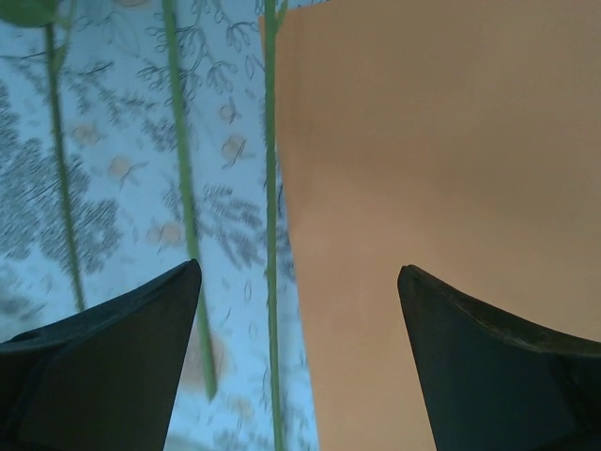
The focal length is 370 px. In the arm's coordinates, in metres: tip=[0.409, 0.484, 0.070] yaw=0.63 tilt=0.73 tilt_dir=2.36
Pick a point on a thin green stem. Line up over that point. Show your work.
Thin green stem: pixel (186, 188)
Going straight down, the gripper lands at: (314, 244)
Gap right in the picture ≈ -0.072 m
Gap up in the picture ≈ 0.030 m
Picture right, in the arm's axes = (cos(yaw), sin(yaw)) = (cos(0.63), sin(0.63)) = (0.808, 0.589)
Picture up, in the arm's axes = (-sin(yaw), cos(yaw)) = (-0.589, 0.808)
Move = gap right · picture right + gap up · picture up = -0.072 · (0.808, 0.589) + 0.030 · (-0.589, 0.808) = (-0.076, -0.018) m
Target = tip + move = (0.409, 0.484) + (-0.076, -0.018) = (0.333, 0.466) m
Length of the move = √((-0.076)² + (-0.018)²) = 0.078 m
Already lined up (within 0.02 m)? 0.078 ≥ 0.02, so no
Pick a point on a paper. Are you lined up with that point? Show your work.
Paper: pixel (439, 131)
Going straight down, the gripper lands at: (314, 244)
Gap right in the picture ≈ 0.063 m
Gap up in the picture ≈ 0.059 m
Picture right, in the arm's axes = (cos(yaw), sin(yaw)) = (cos(0.63), sin(0.63)) = (0.808, 0.589)
Picture up, in the arm's axes = (-sin(yaw), cos(yaw)) = (-0.589, 0.808)
Move = gap right · picture right + gap up · picture up = 0.063 · (0.808, 0.589) + 0.059 · (-0.589, 0.808) = (0.016, 0.085) m
Target = tip + move = (0.409, 0.484) + (0.016, 0.085) = (0.425, 0.569) m
Length of the move = √(0.016² + 0.085²) = 0.086 m
Lined up (within 0.02 m)? 0.086 ≥ 0.02, so no
